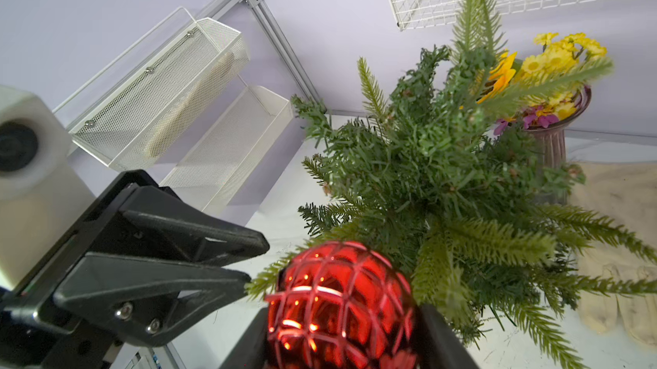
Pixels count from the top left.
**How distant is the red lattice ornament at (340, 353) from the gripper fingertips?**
0.032 meters

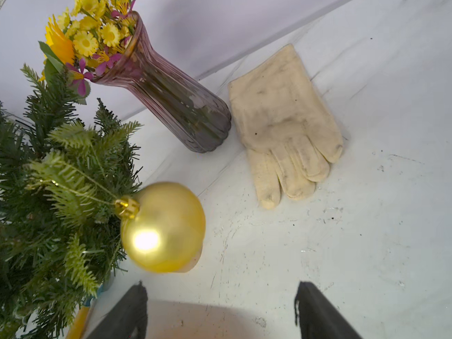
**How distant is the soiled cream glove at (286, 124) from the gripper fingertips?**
0.295 meters

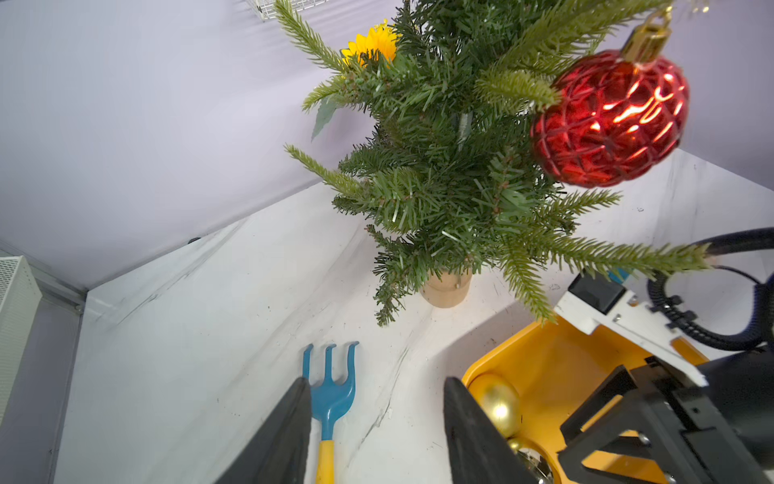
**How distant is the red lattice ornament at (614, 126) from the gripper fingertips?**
0.134 meters

